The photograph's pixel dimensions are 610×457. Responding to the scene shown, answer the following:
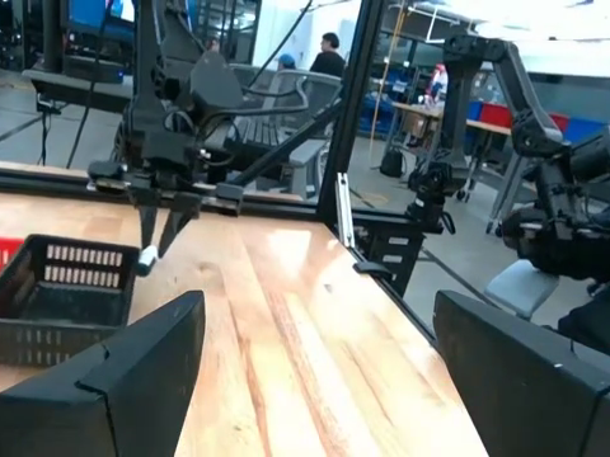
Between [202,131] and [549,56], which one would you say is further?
[549,56]

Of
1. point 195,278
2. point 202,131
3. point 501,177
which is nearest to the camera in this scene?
point 202,131

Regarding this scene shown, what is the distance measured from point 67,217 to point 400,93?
412.0cm

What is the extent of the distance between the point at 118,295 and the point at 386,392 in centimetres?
29.6

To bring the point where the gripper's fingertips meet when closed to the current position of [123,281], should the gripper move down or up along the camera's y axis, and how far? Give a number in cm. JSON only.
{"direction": "down", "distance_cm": 3.7}

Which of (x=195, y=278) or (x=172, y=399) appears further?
(x=195, y=278)

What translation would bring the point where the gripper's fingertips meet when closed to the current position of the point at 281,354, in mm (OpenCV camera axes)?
(-28, 107, 302)

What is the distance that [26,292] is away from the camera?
0.389 meters

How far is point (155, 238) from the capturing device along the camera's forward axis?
1.950ft

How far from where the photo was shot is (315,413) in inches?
13.67

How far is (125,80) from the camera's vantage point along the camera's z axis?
1118 mm

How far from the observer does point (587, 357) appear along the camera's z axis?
0.071m

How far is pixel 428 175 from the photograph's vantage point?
2.755ft

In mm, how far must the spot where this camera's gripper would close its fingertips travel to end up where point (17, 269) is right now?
380

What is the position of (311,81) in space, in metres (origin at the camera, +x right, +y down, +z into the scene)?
(0.024, -0.555, 1.563)

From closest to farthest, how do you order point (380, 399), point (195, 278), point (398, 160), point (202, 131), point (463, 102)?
1. point (380, 399)
2. point (202, 131)
3. point (195, 278)
4. point (463, 102)
5. point (398, 160)

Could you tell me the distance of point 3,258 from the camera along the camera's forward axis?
39.7 centimetres

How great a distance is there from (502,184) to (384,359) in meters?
3.536

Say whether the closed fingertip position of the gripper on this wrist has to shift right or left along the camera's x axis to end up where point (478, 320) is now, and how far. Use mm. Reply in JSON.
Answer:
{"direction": "right", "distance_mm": 33}

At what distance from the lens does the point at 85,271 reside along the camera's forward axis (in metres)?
0.431

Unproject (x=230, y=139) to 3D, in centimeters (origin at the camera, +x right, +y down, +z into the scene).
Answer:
(-17.3, -20.6, 94.3)

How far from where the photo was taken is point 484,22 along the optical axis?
14.952 ft

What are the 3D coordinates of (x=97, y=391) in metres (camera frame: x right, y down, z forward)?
(-0.029, 0.023, 0.056)

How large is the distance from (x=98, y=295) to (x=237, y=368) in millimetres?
179

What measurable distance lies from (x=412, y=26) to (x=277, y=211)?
4.121 meters

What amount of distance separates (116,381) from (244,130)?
1.030 m

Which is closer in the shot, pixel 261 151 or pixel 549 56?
pixel 261 151
